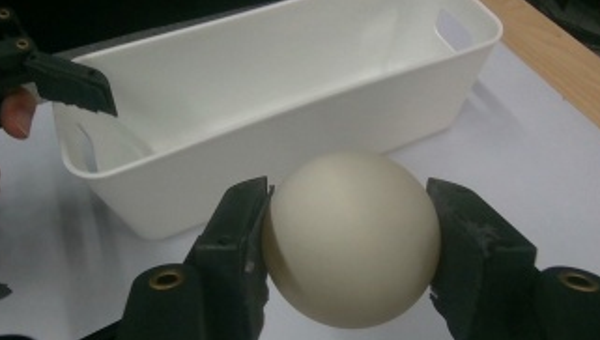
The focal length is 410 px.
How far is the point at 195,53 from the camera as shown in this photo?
0.283 metres

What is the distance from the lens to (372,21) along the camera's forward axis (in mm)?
333

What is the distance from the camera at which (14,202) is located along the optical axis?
0.309m

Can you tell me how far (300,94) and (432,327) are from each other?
21.3cm

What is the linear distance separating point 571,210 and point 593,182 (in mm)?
36

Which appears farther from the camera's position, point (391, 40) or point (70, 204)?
point (391, 40)

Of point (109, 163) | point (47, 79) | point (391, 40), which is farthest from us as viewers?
point (391, 40)

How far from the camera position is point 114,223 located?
29.6 centimetres

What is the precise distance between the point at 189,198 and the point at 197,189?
0.010m

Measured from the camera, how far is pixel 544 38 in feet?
1.429

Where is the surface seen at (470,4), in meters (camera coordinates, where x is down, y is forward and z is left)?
(-0.114, 0.282, -0.117)

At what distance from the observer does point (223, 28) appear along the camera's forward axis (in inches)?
10.91

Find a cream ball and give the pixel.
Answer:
(350,238)

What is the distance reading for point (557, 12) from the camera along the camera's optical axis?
1413mm

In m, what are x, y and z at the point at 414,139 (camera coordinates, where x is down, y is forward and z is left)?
(-0.024, 0.322, -0.090)

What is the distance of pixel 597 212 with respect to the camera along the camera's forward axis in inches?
11.49

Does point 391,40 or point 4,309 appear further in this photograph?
point 391,40

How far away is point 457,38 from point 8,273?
1.306 feet
